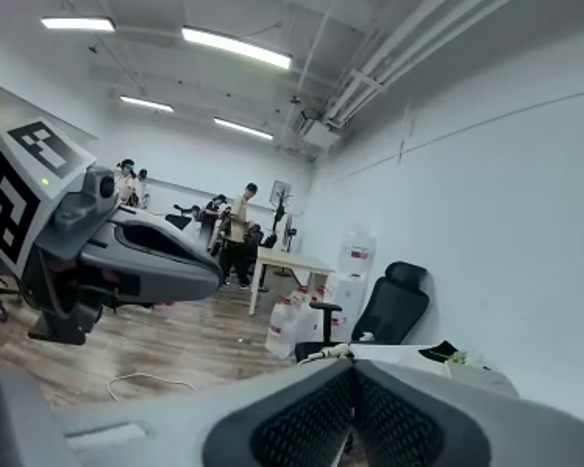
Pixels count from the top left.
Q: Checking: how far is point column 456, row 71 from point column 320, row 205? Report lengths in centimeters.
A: Roughly 299.0cm in a straight line.
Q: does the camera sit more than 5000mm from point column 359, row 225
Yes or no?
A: No.
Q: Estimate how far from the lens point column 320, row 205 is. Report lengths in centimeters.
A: Depth: 413.8cm.
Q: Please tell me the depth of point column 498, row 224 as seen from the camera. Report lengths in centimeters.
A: I'd say 86.8cm.
